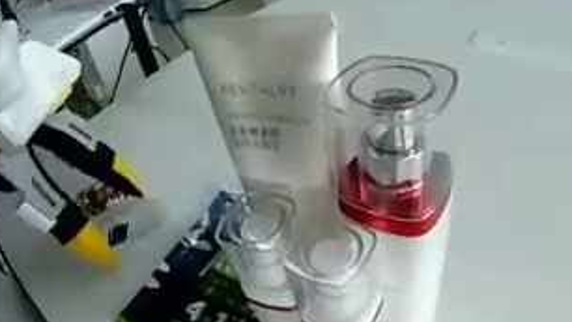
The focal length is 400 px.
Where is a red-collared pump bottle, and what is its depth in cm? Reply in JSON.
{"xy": [395, 182], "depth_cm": 12.9}
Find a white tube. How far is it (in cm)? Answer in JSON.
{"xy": [266, 68], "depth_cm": 12.7}
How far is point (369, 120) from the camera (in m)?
0.117
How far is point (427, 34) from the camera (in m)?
0.539
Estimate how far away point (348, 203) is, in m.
0.137
